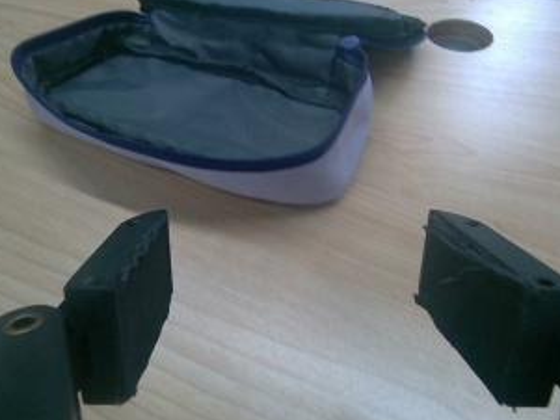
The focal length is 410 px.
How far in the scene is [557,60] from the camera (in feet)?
0.98

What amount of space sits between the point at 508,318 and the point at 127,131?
0.23 meters

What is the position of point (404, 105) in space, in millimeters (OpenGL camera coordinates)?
(82, 70, -272)

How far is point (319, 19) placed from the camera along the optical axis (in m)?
0.26

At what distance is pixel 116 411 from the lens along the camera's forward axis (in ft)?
0.52

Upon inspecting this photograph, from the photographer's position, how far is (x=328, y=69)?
264mm

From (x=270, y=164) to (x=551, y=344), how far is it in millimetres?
134

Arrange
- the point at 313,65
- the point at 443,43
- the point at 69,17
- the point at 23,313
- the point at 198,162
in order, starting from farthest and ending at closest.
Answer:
the point at 69,17 > the point at 443,43 > the point at 313,65 > the point at 198,162 > the point at 23,313

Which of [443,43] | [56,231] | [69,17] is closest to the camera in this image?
[56,231]

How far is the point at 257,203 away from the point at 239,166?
4.1cm

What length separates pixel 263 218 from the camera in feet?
0.71

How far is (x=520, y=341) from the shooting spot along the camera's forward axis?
6.9 centimetres

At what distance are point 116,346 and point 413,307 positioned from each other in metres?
0.15

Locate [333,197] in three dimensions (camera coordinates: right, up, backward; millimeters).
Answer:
(28, 6, -217)

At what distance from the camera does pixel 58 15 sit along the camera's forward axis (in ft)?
1.20

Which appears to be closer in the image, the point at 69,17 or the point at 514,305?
the point at 514,305

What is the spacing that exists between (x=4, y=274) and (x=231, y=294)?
0.12 metres

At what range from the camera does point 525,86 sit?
281mm

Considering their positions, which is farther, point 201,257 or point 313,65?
point 313,65

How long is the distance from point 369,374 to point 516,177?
0.470 feet

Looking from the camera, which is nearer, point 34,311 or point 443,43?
point 34,311

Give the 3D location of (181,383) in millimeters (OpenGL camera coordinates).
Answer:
(-41, -72, -165)

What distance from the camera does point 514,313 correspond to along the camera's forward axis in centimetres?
7.0
